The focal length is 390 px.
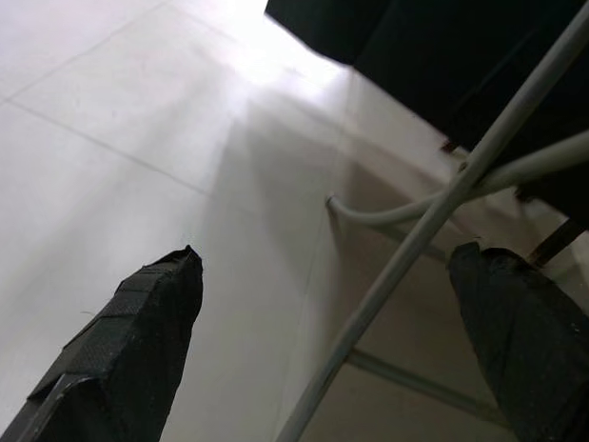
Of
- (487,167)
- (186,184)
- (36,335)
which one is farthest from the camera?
(186,184)

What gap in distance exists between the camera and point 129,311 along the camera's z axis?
70 mm

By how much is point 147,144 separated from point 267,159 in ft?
0.791

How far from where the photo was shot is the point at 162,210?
0.618 meters

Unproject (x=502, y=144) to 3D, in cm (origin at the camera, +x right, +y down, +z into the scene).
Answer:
(16.8, -6.2, 31.0)

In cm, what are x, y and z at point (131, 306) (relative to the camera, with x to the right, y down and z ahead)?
(-3.0, 1.6, 7.2)

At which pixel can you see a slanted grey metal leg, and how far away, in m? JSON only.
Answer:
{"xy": [417, 243], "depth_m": 0.371}

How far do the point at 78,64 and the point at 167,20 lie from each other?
0.312 meters

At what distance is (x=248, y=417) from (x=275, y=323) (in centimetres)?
14.0

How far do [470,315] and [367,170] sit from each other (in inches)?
33.70

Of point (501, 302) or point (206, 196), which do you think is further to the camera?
point (206, 196)

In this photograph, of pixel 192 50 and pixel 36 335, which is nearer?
pixel 36 335

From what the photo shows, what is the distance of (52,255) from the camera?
0.507 m

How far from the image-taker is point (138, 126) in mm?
707

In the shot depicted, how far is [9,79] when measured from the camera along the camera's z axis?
2.115ft

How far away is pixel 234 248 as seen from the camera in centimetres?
64.0

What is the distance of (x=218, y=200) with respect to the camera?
685mm

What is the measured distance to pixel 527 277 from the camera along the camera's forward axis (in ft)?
0.261
